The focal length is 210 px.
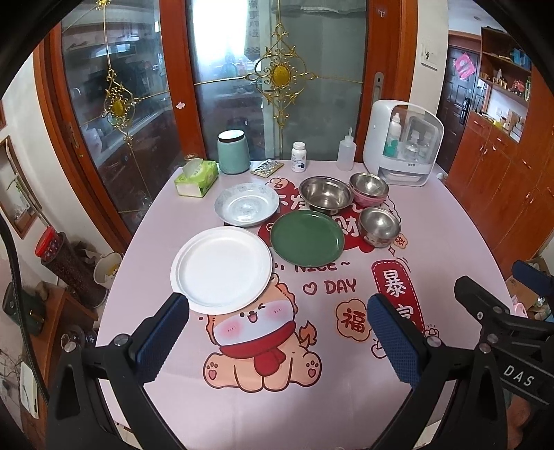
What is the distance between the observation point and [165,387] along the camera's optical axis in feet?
0.91

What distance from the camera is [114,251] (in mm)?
1193

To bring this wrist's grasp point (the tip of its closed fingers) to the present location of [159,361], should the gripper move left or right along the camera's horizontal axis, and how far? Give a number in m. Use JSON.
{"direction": "left", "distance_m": 0.050}

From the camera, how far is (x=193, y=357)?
1.067 ft

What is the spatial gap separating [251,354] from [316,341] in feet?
0.39

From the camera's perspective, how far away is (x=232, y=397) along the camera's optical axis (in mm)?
279

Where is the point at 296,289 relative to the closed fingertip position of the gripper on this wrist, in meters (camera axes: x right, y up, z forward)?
(0.044, -0.077, 0.295)

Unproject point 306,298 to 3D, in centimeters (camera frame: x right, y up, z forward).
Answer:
(6.3, -12.7, 41.0)

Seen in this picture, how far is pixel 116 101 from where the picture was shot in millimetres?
572

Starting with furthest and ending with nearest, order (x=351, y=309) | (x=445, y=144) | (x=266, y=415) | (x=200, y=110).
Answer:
(x=445, y=144)
(x=200, y=110)
(x=351, y=309)
(x=266, y=415)

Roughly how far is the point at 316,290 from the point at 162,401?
385 mm

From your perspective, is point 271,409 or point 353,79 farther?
point 353,79

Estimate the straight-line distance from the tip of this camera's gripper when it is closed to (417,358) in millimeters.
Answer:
92

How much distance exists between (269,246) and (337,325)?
0.24 metres

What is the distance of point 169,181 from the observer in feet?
2.35

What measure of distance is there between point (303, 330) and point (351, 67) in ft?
2.65

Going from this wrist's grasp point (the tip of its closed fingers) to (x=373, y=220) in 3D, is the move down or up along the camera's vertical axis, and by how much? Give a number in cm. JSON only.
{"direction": "up", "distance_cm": 7.0}

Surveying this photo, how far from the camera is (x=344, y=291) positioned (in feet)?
1.36

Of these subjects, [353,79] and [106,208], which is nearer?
[353,79]

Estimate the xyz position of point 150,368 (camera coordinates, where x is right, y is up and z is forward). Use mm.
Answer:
(-51, -54, 63)

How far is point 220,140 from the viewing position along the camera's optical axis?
25.23 inches

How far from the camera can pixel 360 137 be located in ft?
2.36

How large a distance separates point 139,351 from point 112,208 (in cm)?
131.6

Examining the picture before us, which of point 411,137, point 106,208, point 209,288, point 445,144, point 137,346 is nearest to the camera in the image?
point 137,346

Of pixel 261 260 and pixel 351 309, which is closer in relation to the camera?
pixel 351 309

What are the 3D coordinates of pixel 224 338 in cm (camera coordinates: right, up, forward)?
(-9.5, -19.3, 35.5)

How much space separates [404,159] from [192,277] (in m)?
0.73
